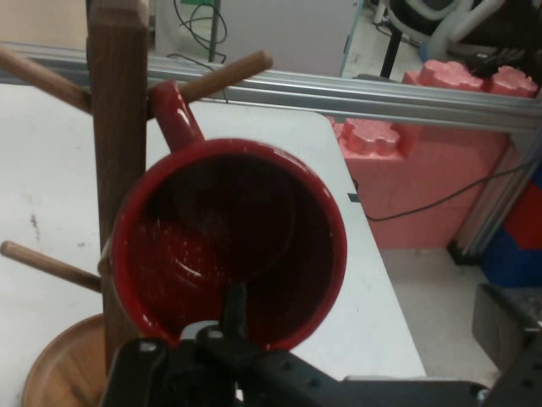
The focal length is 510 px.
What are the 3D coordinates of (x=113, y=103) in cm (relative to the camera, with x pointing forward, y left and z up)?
(22.2, 6.8, 4.3)

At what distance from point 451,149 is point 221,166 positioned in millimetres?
1060

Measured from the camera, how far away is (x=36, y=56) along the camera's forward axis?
2.975 feet

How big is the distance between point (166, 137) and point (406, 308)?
1183 mm

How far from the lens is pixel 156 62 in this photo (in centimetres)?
94.8

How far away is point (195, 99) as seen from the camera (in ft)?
0.78

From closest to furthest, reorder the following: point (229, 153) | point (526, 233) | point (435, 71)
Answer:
point (229, 153) → point (435, 71) → point (526, 233)

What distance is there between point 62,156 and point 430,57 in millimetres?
1158

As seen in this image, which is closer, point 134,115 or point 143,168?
point 134,115

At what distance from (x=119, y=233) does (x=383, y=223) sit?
3.943ft

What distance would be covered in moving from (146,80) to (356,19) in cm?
106.1

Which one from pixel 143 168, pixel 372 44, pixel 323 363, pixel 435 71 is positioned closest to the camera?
pixel 143 168

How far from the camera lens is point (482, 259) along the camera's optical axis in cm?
144.0

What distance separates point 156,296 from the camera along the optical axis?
257mm

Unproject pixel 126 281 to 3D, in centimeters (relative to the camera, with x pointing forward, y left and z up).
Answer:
(21.6, 6.1, -3.3)

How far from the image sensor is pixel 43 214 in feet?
1.81

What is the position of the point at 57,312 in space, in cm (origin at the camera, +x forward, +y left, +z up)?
(46.3, 19.2, -9.8)

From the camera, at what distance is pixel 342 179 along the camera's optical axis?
691mm

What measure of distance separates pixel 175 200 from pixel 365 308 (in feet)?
1.01

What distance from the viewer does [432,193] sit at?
4.291ft

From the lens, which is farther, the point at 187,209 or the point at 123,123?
the point at 187,209

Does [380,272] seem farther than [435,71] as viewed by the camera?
No

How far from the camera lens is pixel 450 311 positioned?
4.324 feet
